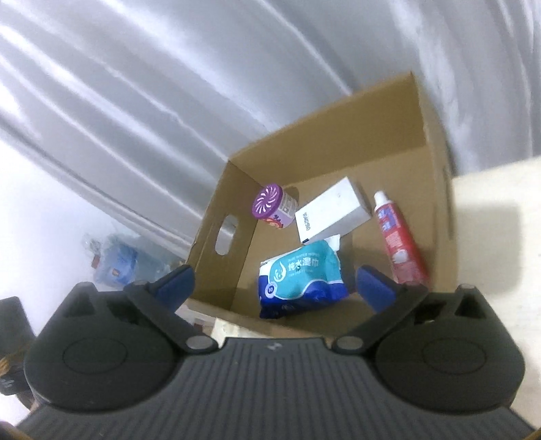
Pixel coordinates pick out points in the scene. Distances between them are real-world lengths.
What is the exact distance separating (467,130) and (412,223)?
243mm

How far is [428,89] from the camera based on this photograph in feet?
1.042

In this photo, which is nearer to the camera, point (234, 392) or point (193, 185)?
point (234, 392)

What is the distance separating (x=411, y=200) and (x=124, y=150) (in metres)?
0.651

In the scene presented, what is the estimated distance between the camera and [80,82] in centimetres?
44.5

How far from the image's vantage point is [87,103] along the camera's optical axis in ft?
1.587

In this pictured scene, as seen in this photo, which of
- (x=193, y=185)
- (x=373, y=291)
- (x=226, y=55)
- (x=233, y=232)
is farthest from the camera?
(x=193, y=185)

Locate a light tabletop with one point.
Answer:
[493, 238]

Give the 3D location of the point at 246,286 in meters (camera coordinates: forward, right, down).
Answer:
(0.470, -0.046, 0.126)

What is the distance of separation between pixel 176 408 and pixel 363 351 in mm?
44

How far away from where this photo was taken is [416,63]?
0.297m

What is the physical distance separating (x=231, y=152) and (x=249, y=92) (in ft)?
0.802

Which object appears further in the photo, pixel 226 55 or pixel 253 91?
pixel 253 91

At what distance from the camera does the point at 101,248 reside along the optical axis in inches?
41.12

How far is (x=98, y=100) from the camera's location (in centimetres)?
49.5

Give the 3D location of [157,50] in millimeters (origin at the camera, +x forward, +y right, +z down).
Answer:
(365, -212, -313)

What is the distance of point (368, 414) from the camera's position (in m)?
0.035

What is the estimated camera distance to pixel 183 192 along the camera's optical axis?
0.688m
